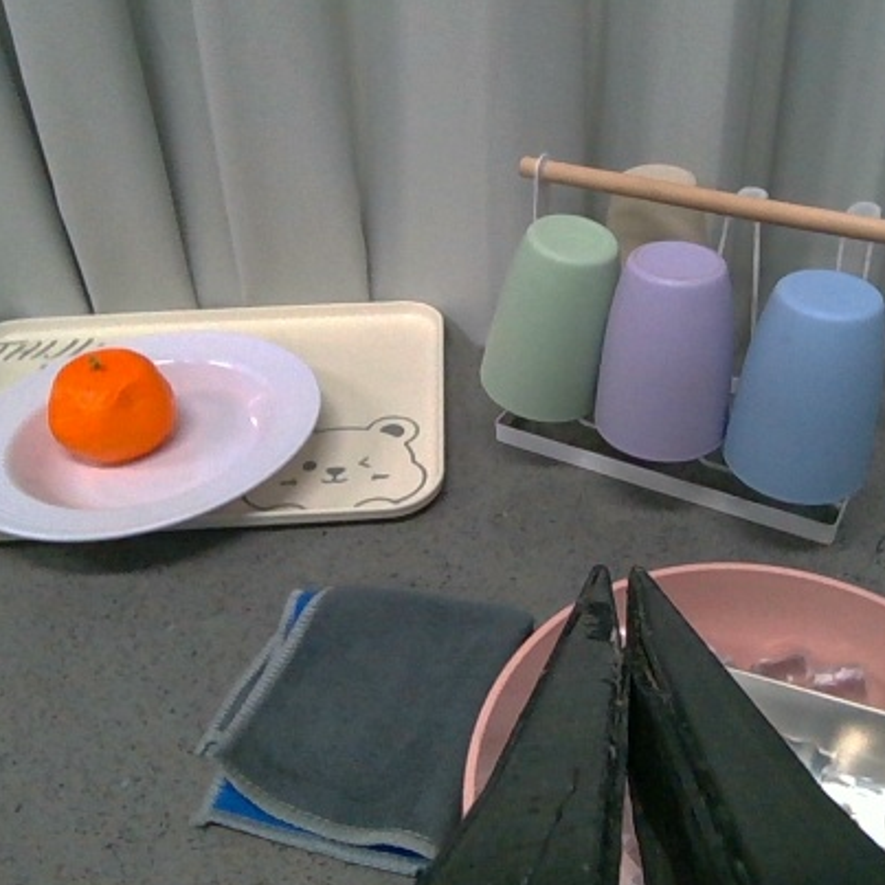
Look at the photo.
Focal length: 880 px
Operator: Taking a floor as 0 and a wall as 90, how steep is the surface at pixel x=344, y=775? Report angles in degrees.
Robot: 9 degrees
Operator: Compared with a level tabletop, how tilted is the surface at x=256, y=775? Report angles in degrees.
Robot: 17 degrees
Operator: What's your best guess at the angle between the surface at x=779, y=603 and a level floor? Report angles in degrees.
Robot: 85 degrees
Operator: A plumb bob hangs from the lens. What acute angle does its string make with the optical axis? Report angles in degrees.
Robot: 55 degrees
